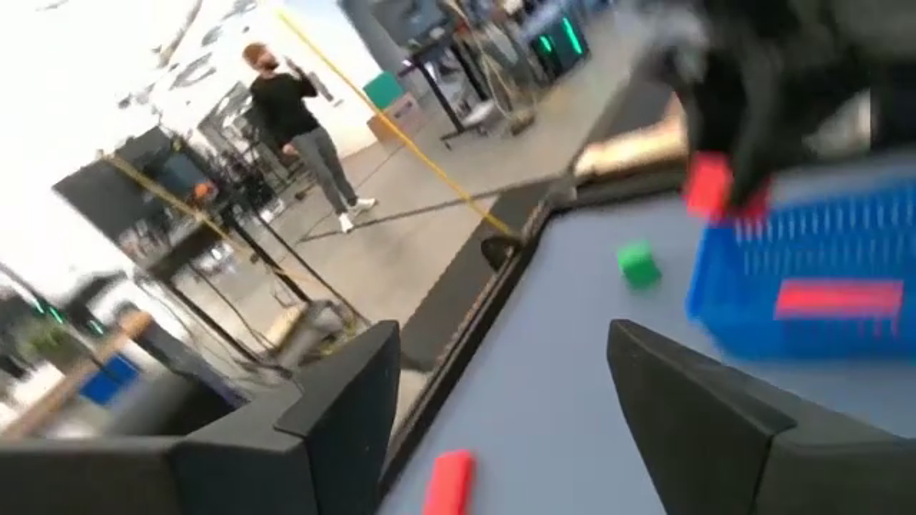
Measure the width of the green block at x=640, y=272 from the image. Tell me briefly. Probably around 3.0 cm.
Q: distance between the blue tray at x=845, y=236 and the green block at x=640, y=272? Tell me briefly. It's about 15.2 cm.
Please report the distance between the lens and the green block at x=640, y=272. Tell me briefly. Roughly 43.1 cm from the viewpoint.
